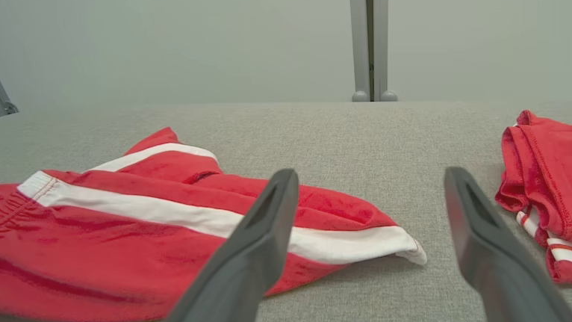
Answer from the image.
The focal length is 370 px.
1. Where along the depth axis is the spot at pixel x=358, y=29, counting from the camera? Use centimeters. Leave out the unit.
81.2
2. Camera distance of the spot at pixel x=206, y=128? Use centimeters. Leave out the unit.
48.3
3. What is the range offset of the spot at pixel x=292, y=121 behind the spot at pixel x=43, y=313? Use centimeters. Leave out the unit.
20.6
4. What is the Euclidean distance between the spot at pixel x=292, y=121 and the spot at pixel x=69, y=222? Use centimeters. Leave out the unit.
25.1
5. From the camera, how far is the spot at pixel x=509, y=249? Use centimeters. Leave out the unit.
7.0
